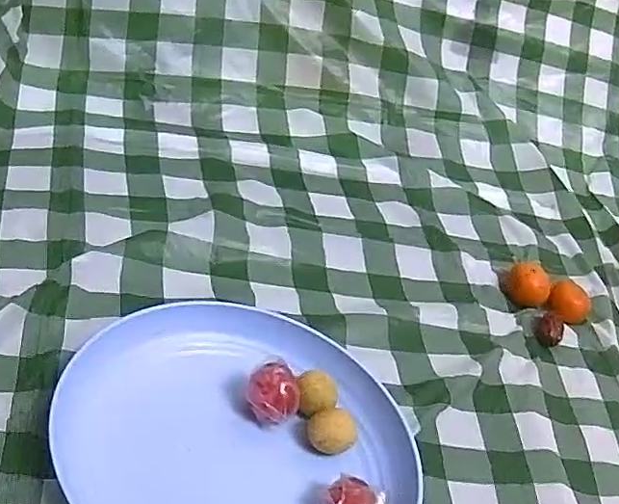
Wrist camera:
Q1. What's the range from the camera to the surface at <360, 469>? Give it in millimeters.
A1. 383

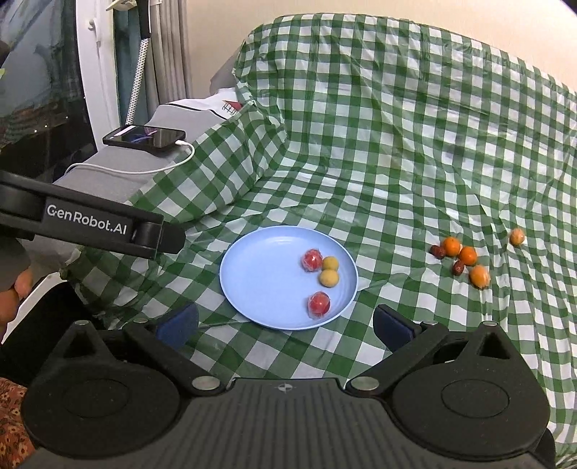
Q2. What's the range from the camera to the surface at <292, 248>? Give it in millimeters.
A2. 442

